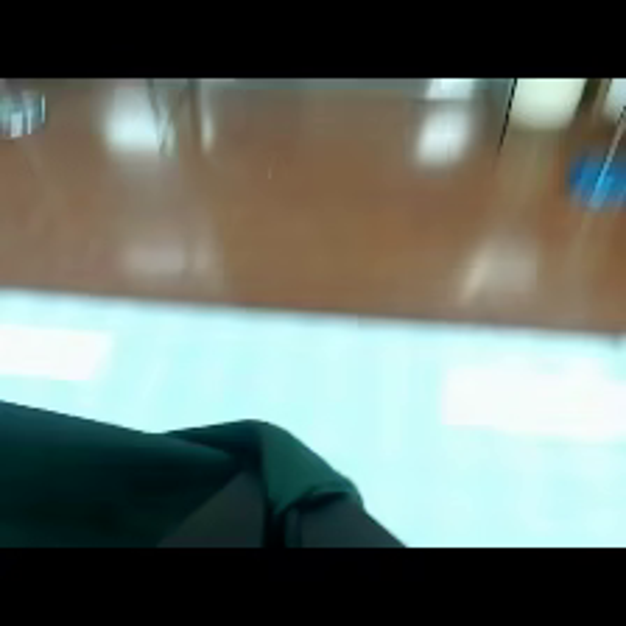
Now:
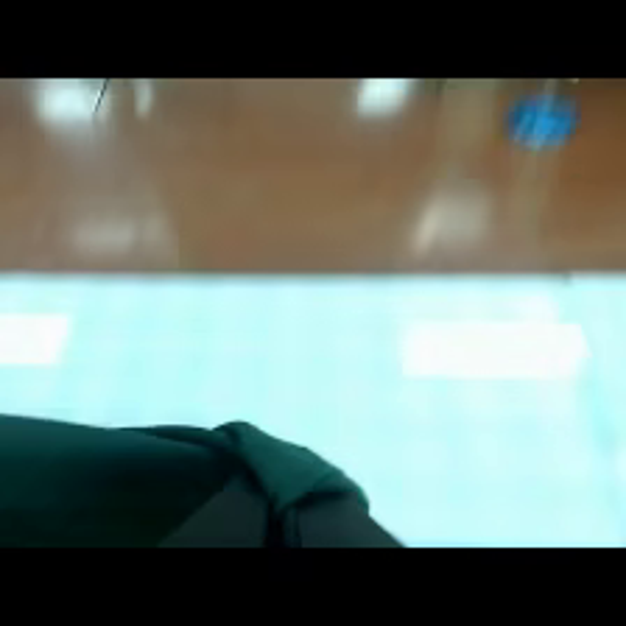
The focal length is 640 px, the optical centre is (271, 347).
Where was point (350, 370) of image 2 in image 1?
[386, 414]
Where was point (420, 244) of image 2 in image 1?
[468, 293]
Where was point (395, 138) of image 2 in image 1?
[451, 187]
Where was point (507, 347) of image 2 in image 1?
[549, 407]
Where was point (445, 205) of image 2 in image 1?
[497, 257]
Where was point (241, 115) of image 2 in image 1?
[300, 155]
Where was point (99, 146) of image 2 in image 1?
[160, 174]
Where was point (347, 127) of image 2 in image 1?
[404, 173]
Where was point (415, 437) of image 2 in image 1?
[446, 489]
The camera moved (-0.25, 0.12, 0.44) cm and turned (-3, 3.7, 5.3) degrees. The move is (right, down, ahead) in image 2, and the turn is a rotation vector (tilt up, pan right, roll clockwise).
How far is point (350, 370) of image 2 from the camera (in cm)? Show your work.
Match in image 1: (386, 414)
Lens distortion: small
Corrected for the turn = (386, 414) rotated by (3, -3.7, -5.3) degrees = (348, 371)
Parallax in x = 348 - 350 = -2 px, too small to triangulate
Depth ~ 79.5 cm
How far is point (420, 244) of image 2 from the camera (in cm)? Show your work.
Match in image 1: (468, 293)
Lens distortion: small
Corrected for the turn = (468, 293) rotated by (3, -3.7, -5.3) degrees = (417, 244)
Parallax in x = 417 - 420 = -3 px, too small to triangulate
Depth ~ 90.9 cm
